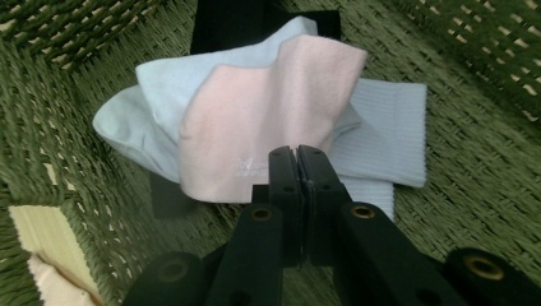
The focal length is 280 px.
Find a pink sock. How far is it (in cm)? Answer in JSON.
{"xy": [259, 110], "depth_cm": 15.3}
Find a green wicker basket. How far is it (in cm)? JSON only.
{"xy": [457, 46], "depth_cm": 18.7}
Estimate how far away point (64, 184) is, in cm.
15.4
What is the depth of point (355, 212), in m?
0.072
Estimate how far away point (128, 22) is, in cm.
24.2
